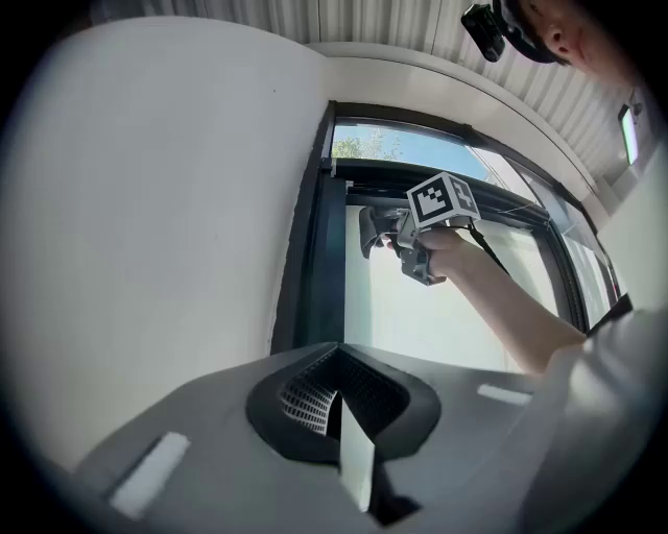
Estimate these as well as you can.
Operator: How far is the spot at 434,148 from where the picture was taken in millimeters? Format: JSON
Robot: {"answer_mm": 648}
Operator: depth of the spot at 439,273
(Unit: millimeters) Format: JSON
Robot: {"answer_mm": 218}
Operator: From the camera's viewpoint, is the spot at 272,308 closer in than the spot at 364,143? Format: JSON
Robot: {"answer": true}
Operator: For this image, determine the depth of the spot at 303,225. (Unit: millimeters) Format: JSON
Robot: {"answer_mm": 260}
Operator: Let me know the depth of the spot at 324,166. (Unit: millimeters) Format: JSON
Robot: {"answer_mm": 326}
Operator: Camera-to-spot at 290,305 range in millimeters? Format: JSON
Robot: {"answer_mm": 206}
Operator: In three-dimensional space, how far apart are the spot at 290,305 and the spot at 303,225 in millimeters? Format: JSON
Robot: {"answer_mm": 133}
